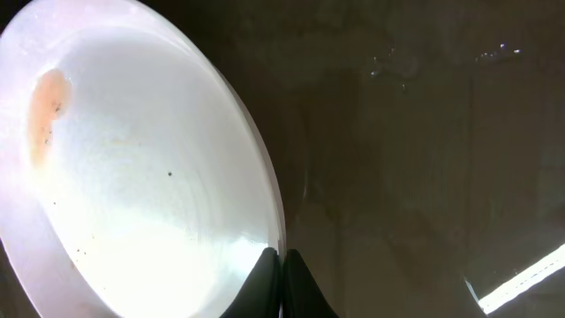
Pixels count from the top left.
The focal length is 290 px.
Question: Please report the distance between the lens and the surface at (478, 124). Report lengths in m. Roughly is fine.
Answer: Roughly 0.13 metres.

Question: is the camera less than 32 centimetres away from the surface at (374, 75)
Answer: Yep.

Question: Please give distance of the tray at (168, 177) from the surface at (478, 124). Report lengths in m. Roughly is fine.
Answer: Roughly 0.15 metres.

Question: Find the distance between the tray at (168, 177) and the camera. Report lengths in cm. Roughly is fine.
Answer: Roughly 15 centimetres.

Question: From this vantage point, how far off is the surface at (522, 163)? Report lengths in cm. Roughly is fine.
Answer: Roughly 13 centimetres.

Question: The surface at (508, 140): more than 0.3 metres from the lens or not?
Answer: Nope.

